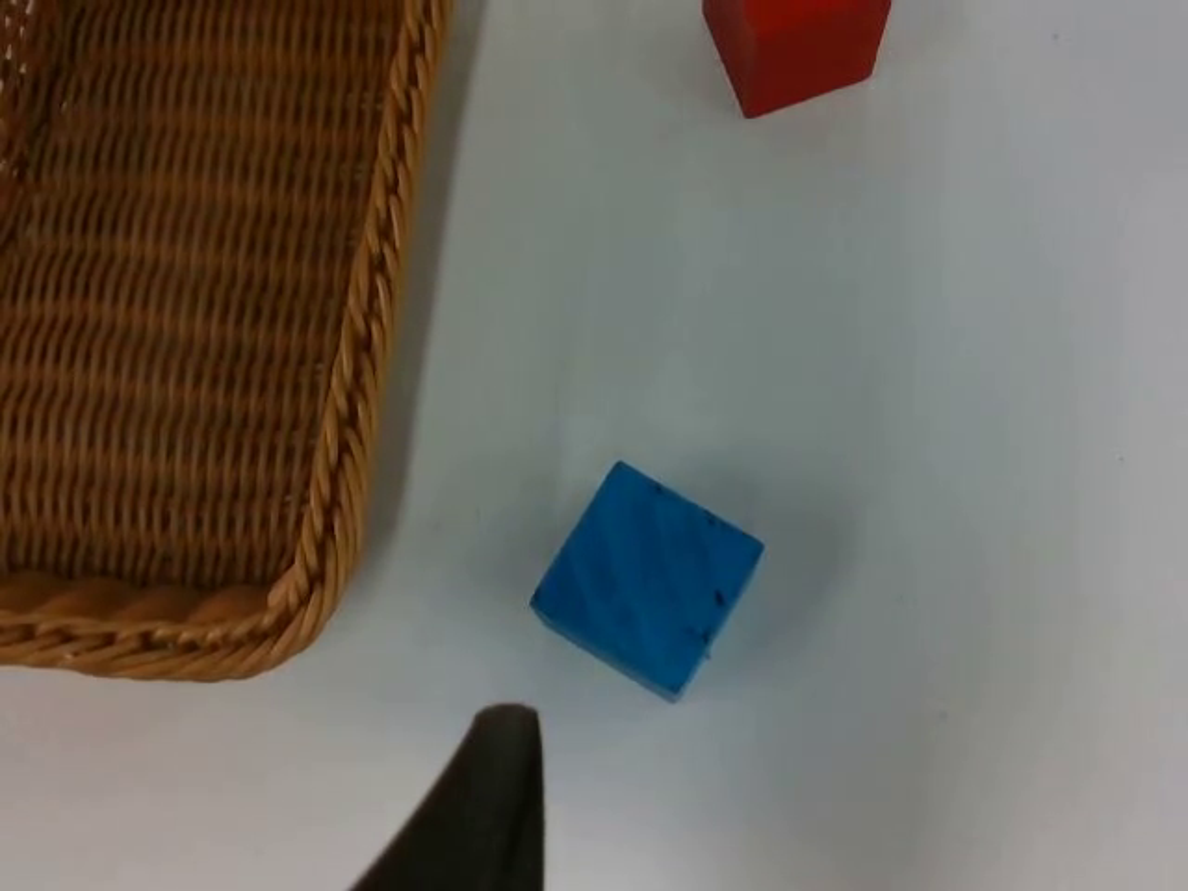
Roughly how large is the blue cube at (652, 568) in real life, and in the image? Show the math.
Real size ≈ 5.1 cm
Endpoints: (599, 658), (692, 503)
Size in the image = √((692 - 599)² + (658 - 503)²) = 181 px
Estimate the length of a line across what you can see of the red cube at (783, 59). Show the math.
Real size ≈ 5.3 cm
Endpoints: (721, 59), (875, 59)
Size in the image = 875 - 721 = 154 px
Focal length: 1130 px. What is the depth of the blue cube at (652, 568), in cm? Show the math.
Distance = focal length × real size / size in the image = 1130 × 5.1 / 181 = 31.8 cm
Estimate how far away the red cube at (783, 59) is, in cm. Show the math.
Distance = focal length × real size / size in the image = 1130 × 5.3 / 154 = 38.9 cm
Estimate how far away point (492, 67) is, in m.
0.42
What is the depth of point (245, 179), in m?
0.40
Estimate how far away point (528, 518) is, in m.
0.38
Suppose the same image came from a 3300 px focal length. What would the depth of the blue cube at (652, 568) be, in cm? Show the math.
Distance = focal length × real size / size in the image = 3300 × 5.1 / 181 = 93.0 cm
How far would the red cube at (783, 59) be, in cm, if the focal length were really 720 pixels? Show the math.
Distance = focal length × real size / size in the image = 720 × 5.3 / 154 = 24.8 cm
